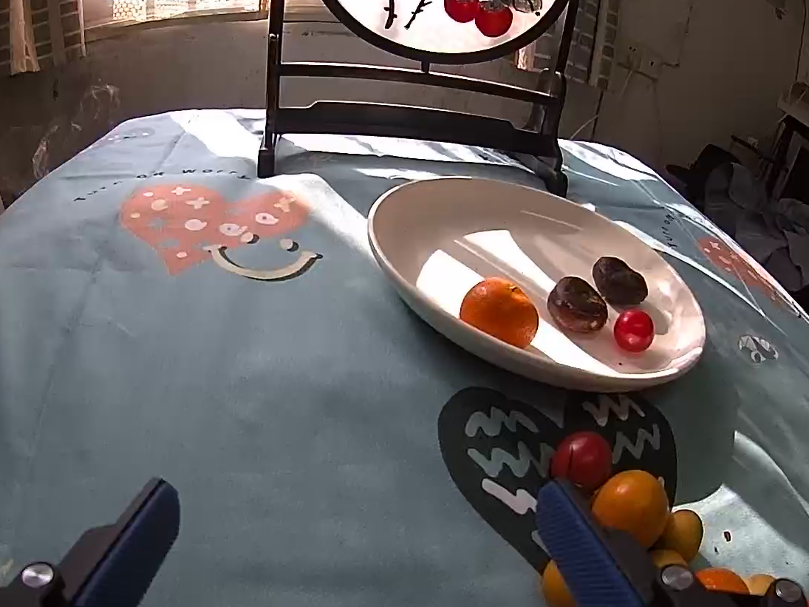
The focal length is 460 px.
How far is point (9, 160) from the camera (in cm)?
92.0
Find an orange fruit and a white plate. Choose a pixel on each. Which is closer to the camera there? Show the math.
Orange fruit: pixel (497, 306), depth: about 22.5 cm
White plate: pixel (439, 236), depth: about 34.5 cm
Depths: 22.5 < 34.5
Answer: orange fruit
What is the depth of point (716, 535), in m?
0.17
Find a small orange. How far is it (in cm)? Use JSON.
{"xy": [633, 503], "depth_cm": 15.3}
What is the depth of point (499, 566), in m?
0.16
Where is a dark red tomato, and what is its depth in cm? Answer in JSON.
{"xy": [584, 452], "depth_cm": 18.2}
